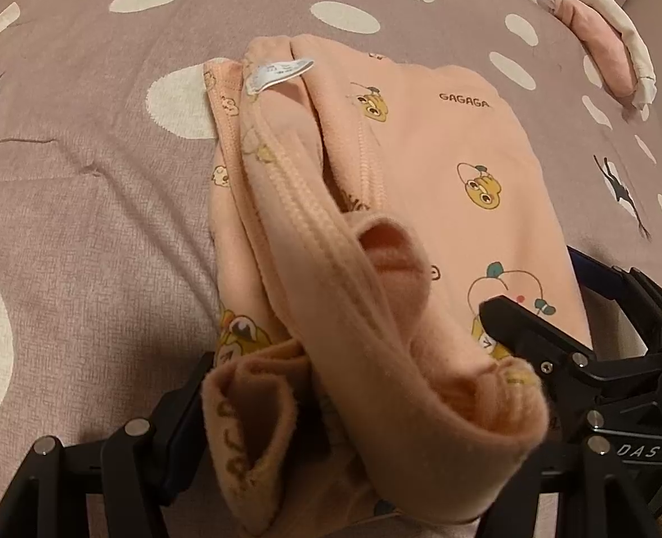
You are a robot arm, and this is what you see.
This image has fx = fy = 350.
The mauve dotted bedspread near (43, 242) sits 4.1 inches from the camera.
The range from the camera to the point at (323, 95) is 4.4 inches.
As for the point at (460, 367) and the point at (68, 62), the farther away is the point at (68, 62).
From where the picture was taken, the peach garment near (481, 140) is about 6.6 inches away.
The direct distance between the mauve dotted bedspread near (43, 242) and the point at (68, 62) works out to 6.1 inches.
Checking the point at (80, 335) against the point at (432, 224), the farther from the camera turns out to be the point at (432, 224).
